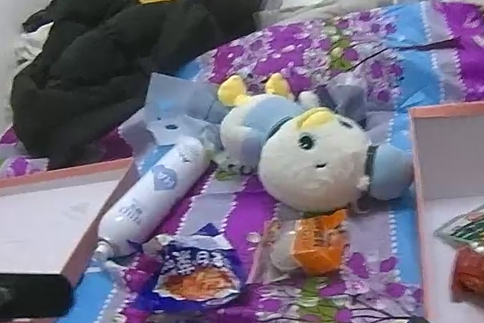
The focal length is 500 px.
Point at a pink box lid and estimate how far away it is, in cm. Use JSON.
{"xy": [39, 216], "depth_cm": 70.9}
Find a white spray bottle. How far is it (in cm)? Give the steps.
Pixel: (152, 201)
Opposite edges: (135, 183), (168, 214)
Size in pixels = √((168 - 135)² + (214 - 183)²) = 45 px
Real size ≈ 5.9 cm
Depth = focal length · real size / size in pixels = 500 · 5.9 / 45 = 65.6 cm
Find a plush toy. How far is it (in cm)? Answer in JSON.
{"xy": [316, 161], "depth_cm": 54.3}
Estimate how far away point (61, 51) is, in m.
1.016
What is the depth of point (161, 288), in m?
0.499
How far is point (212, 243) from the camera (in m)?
0.564
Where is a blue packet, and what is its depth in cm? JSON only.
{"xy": [197, 276], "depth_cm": 50.8}
